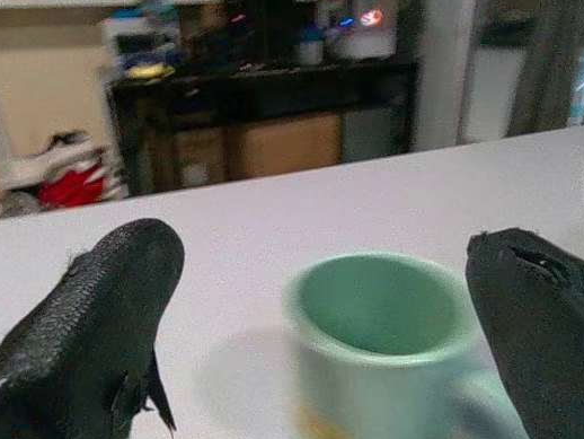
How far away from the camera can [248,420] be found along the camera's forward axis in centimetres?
24.0

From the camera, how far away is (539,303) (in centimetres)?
7.7

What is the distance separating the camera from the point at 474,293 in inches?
3.86

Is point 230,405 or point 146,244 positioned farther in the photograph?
point 230,405

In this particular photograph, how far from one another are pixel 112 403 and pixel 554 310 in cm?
7.0

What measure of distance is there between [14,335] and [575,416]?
0.266 feet

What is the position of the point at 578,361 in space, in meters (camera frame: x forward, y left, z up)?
(0.068, -0.042, -0.021)

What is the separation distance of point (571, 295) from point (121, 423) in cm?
7.2

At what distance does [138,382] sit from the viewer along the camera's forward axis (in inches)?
3.09

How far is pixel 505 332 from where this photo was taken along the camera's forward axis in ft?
0.28

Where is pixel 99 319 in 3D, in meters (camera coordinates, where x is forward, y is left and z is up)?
(0.065, 0.027, -0.014)

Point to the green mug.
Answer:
(377, 356)

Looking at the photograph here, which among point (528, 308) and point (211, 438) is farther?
point (211, 438)

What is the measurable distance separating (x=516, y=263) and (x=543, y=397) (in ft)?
0.07

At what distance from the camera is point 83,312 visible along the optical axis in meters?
0.06

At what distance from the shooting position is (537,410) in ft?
0.25

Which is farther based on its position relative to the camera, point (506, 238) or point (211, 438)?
point (211, 438)

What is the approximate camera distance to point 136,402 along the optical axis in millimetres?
78
